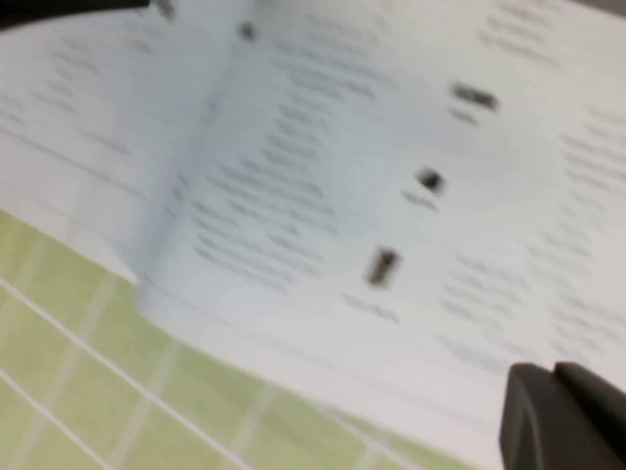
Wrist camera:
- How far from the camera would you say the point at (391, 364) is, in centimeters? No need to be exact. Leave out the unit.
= 22
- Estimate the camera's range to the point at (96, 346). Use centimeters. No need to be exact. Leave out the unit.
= 28
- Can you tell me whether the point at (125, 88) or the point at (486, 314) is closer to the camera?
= point at (486, 314)
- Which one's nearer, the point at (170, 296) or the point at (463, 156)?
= point at (463, 156)
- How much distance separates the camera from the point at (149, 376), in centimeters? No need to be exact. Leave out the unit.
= 27
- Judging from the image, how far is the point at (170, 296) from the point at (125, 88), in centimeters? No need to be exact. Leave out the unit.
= 9
